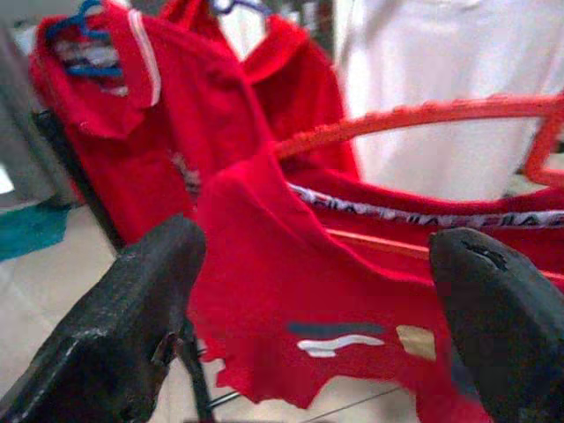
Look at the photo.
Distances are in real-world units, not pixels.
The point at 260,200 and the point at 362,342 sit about 16 centimetres from each other.
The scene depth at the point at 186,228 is 9 centimetres.
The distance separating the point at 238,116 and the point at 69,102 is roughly 23 centimetres.
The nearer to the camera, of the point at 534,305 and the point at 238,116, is the point at 534,305.
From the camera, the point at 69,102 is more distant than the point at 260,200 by 23 centimetres.
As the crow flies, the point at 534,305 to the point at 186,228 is 7 centimetres.
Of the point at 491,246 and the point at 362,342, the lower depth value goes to the point at 491,246.
